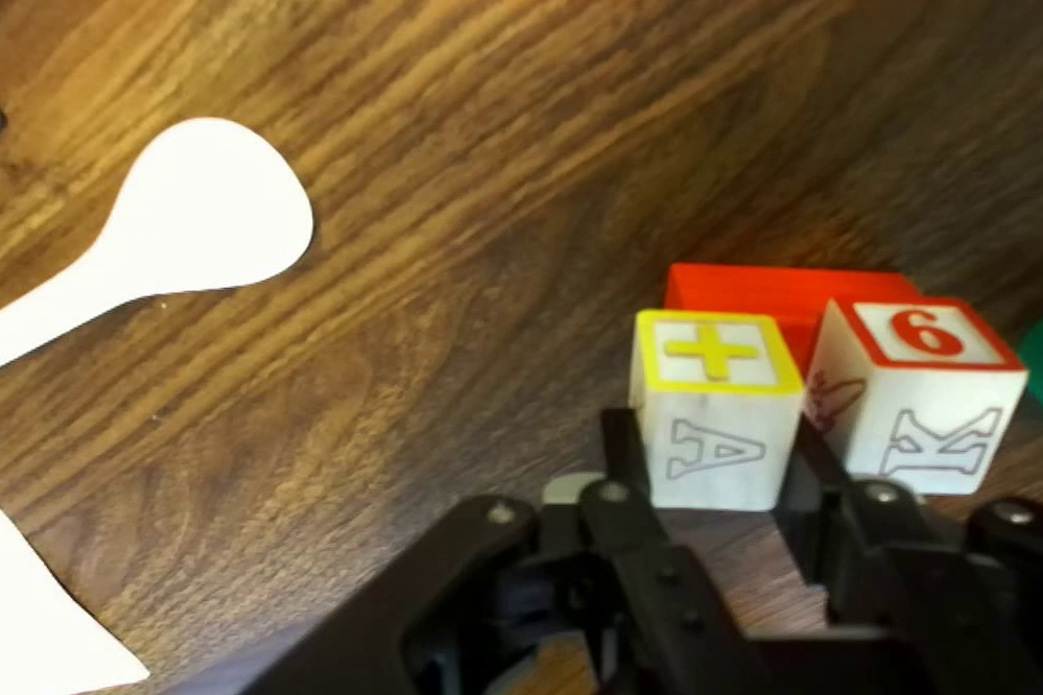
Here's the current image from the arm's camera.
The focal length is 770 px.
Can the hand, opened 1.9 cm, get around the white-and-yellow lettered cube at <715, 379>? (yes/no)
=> No
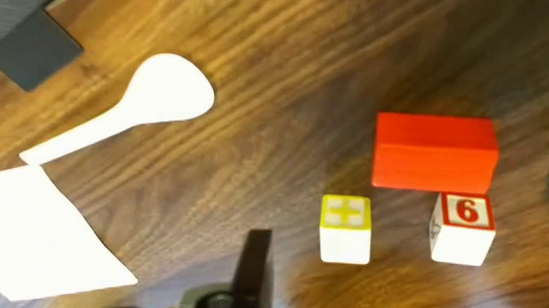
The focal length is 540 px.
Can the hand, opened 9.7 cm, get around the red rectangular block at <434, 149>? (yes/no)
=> Yes
